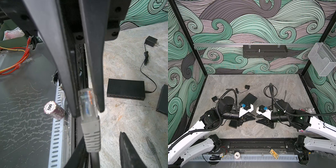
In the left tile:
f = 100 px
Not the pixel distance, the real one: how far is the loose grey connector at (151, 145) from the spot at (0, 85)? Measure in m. Somewhere around 0.680 m.
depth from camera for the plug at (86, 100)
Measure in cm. The camera is 6.8 cm from the plug at (86, 100).
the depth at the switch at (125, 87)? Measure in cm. 34.8 cm.
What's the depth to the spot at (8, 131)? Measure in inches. Depth: 16.5 in.
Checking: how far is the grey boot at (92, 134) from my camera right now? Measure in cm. Estimated at 6.8 cm.
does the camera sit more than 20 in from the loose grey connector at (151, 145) No.
